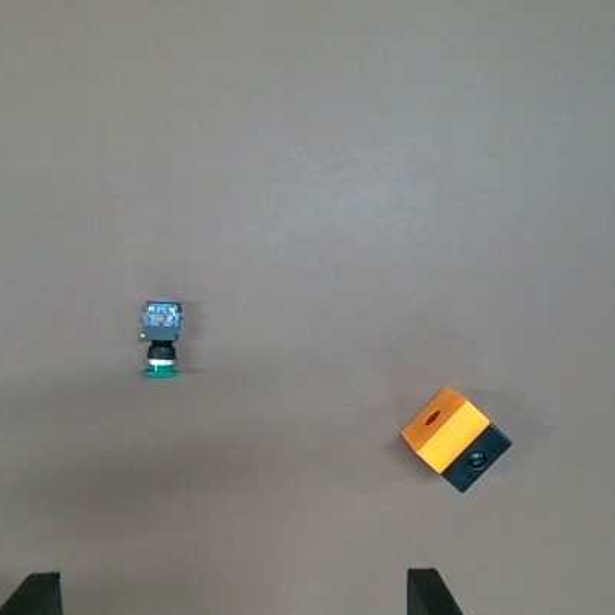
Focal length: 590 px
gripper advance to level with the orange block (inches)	15.8
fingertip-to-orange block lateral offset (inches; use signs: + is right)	+7.5
